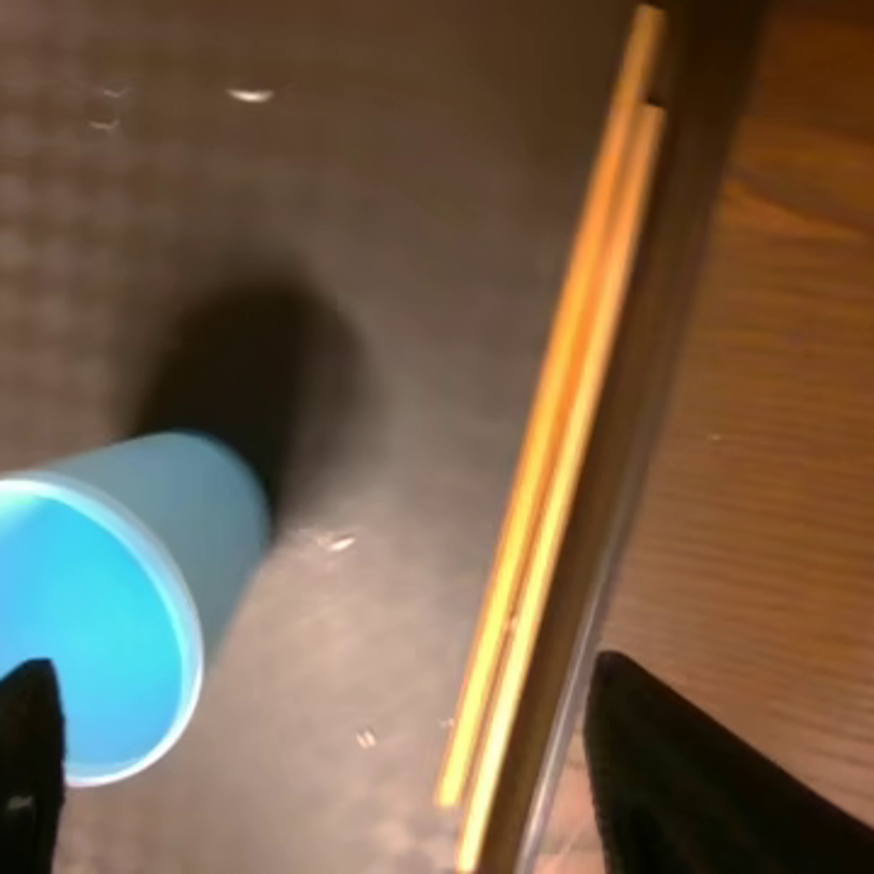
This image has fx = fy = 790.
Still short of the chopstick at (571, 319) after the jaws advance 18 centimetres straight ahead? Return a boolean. false
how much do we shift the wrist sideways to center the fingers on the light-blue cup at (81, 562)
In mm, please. left: 76 millimetres
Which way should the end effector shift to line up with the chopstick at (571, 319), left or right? right
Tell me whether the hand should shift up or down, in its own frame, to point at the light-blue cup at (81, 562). down
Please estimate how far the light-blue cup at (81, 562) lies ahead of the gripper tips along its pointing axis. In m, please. 0.128 metres
